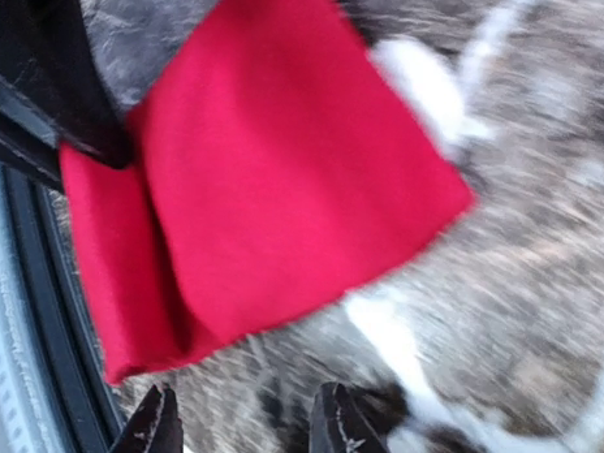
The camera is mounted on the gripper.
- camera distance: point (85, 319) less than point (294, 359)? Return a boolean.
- false
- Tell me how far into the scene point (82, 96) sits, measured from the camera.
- 0.109 metres
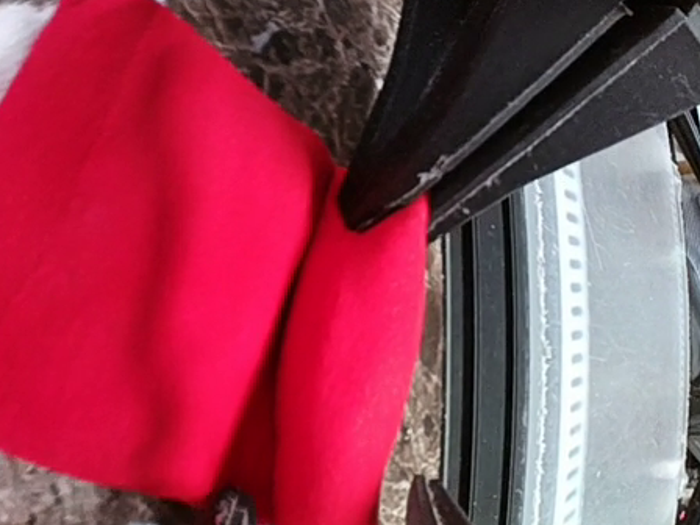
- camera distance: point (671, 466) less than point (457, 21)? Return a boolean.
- false
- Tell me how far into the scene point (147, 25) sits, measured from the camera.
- 0.085 metres
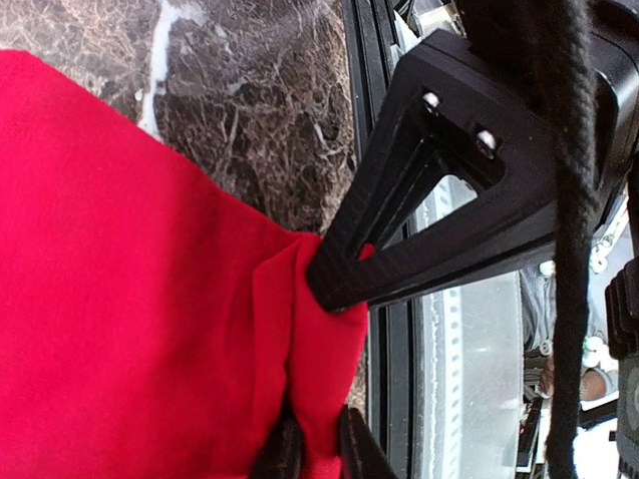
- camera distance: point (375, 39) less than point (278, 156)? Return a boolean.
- false
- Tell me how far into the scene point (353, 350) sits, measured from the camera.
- 0.092 metres
